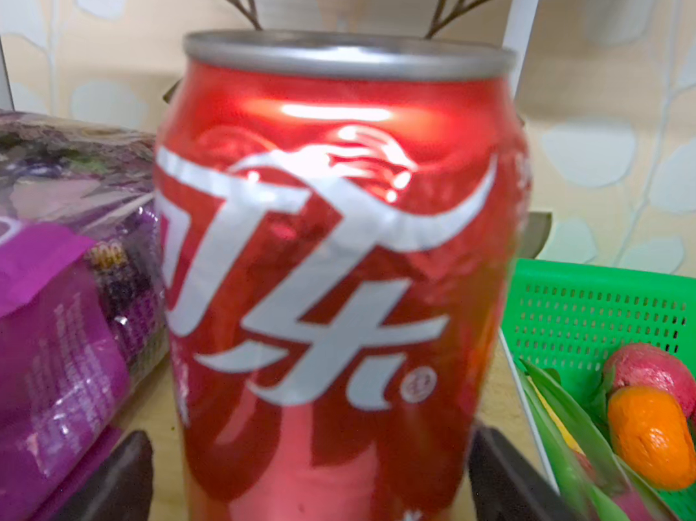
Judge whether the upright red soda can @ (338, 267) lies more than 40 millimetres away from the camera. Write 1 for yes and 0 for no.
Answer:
1
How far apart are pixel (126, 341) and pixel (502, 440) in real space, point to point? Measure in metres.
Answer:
0.105 metres
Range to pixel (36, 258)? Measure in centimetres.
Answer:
9.8 centimetres
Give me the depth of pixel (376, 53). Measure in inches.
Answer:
2.0 inches
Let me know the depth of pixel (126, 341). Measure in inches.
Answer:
5.1 inches
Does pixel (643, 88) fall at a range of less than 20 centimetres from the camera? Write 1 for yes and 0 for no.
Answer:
0
